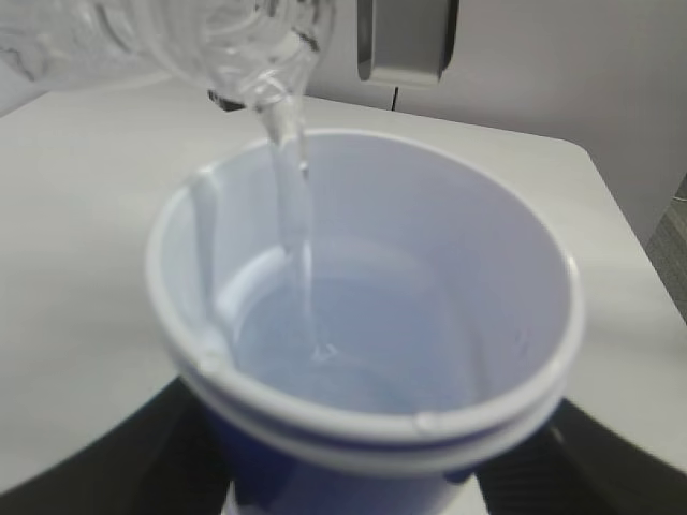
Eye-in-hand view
Quick one: the spot at column 597, row 271 or the spot at column 74, row 393, which is farther out from the camera? Answer: the spot at column 597, row 271
What is the distance between the camera and the spot at column 102, row 174? No need to be exact. Answer: 17 inches
The spot at column 651, row 69 is how far from the spot at column 127, row 322? No need to be exact. Answer: 24 inches
Distance from camera: which is greater, the spot at column 116, row 330 or the spot at column 651, row 69? Answer: the spot at column 651, row 69
How far from the camera would you say the spot at column 381, row 128 is? No need to be exact. Answer: 24 inches
